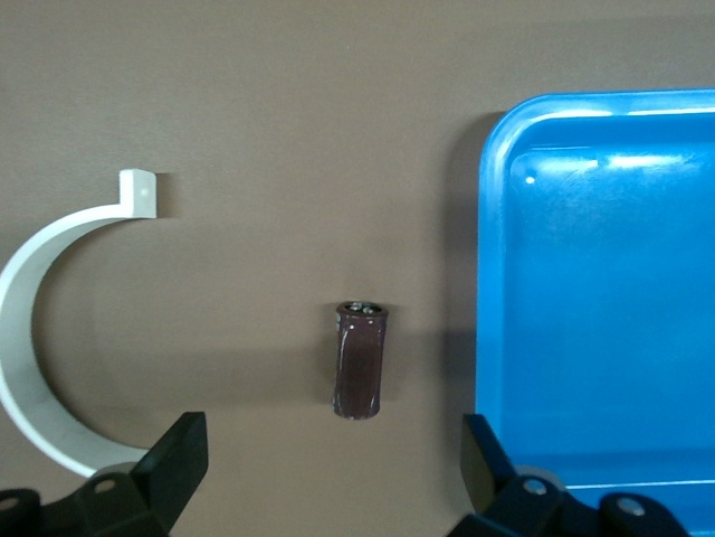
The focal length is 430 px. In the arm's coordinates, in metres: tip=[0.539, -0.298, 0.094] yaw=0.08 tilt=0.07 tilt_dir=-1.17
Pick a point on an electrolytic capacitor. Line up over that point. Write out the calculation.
Electrolytic capacitor: at (361, 360)
Where the gripper would land: (339, 364)
Gap right in the picture ≈ 0.012 m
Gap up in the picture ≈ 0.002 m
Picture right, in the arm's axes = (cos(yaw), sin(yaw)) = (cos(0.08), sin(0.08)) = (0.997, 0.080)
Picture up, in the arm's axes = (-sin(yaw), cos(yaw)) = (-0.080, 0.997)
Move = gap right · picture right + gap up · picture up = 0.012 · (0.997, 0.080) + 0.002 · (-0.080, 0.997) = (0.012, 0.003) m
Goal = tip + move = (0.539, -0.298) + (0.012, 0.003) = (0.551, -0.295) m
Distance to move = √(0.012² + 0.003²) = 0.012 m
Lined up to begin with (within 0.02 m)? 0.012 < 0.02, so yes
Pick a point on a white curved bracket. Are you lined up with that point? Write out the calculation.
White curved bracket: at (16, 335)
Where the gripper would land: (339, 364)
Gap right in the picture ≈ -0.186 m
Gap up in the picture ≈ 0.017 m
Picture right, in the arm's axes = (cos(yaw), sin(yaw)) = (cos(0.08), sin(0.08)) = (0.997, 0.080)
Picture up, in the arm's axes = (-sin(yaw), cos(yaw)) = (-0.080, 0.997)
Move = gap right · picture right + gap up · picture up = -0.186 · (0.997, 0.080) + 0.017 · (-0.080, 0.997) = (-0.187, 0.002) m
Goal = tip + move = (0.539, -0.298) + (-0.187, 0.002) = (0.352, -0.296) m
Distance to move = √((-0.187)² + 0.002²) = 0.187 m
Lined up (within 0.02 m)? 0.187 ≥ 0.02, so no
